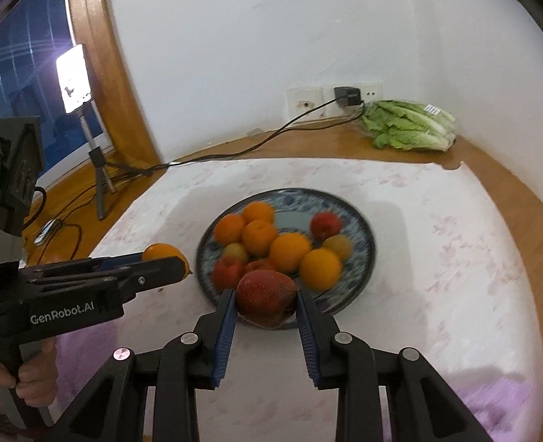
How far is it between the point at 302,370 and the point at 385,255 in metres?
0.133

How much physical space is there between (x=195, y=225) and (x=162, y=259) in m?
0.153

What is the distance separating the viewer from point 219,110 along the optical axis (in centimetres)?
47.6

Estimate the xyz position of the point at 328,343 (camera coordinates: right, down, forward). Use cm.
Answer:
(2.1, 4.5, 7.4)

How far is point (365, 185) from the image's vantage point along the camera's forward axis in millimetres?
292

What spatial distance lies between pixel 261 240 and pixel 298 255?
3.8cm

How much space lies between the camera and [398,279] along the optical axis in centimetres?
18.1

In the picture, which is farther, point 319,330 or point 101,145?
point 101,145

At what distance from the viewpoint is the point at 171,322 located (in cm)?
18.7

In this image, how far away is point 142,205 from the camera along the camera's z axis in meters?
0.361

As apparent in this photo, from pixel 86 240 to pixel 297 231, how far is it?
40.0 centimetres

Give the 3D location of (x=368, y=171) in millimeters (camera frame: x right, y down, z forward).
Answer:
(145, -76, 317)

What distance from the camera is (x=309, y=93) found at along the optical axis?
0.484 metres

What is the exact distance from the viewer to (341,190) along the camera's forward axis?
29.0 centimetres

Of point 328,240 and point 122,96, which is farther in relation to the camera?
point 122,96

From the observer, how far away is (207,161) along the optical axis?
0.452 metres

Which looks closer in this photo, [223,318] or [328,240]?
[223,318]

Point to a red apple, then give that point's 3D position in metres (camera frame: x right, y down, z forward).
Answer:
(266, 297), at (-0.002, 0.036, 0.104)
